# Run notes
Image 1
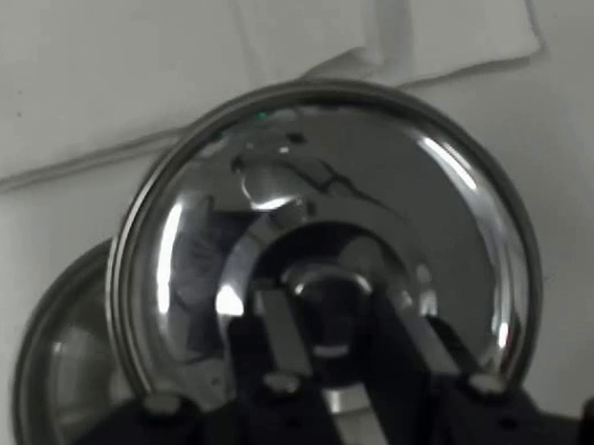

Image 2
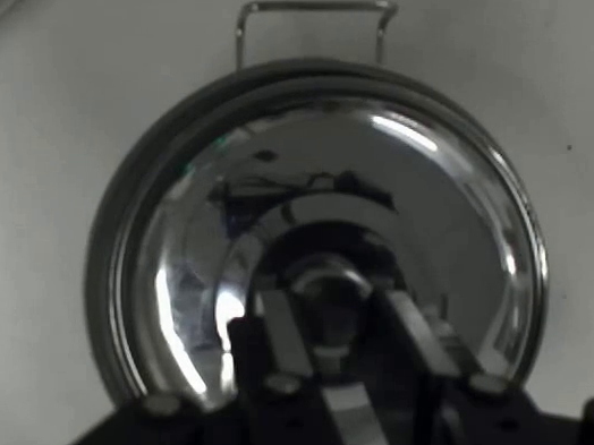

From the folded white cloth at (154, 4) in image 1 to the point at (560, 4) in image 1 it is 5 inches.
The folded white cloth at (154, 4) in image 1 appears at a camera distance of 10 inches.
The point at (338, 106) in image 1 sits 7 inches from the camera.
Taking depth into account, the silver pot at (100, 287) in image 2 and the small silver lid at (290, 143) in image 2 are 2 inches apart.
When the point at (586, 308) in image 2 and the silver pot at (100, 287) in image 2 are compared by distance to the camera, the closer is the silver pot at (100, 287) in image 2.
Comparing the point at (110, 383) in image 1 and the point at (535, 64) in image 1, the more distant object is the point at (535, 64) in image 1.
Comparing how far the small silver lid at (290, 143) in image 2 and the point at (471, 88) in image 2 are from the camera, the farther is the point at (471, 88) in image 2.
